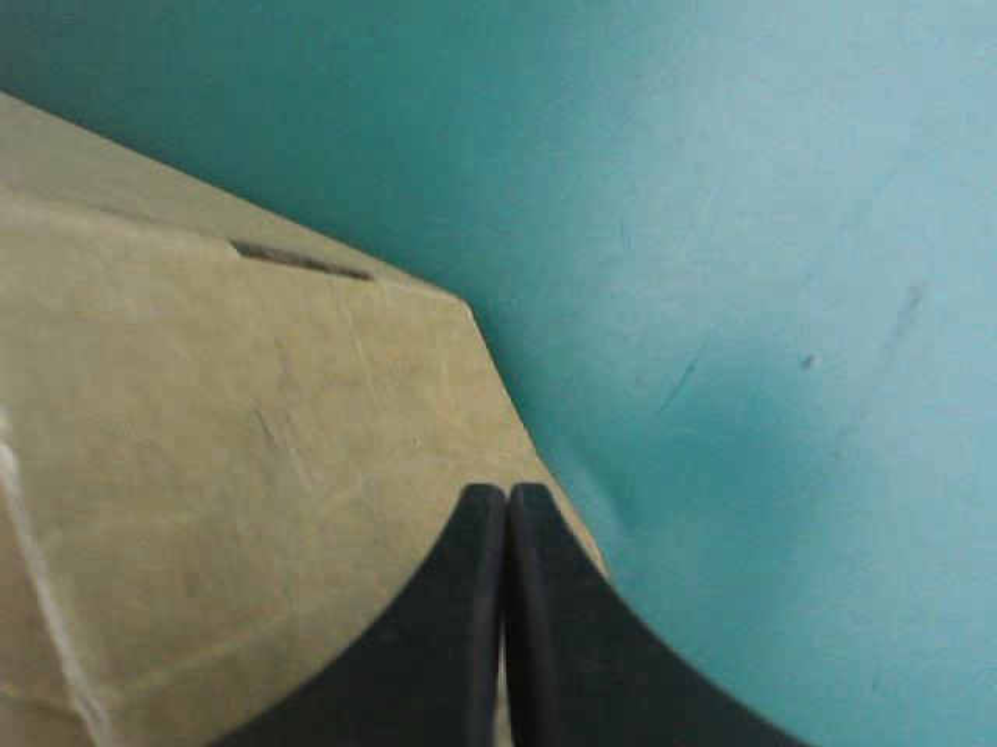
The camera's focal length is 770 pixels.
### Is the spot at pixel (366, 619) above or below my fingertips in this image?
below

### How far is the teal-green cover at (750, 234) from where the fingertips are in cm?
18.1

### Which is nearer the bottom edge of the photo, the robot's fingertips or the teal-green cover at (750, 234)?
the robot's fingertips

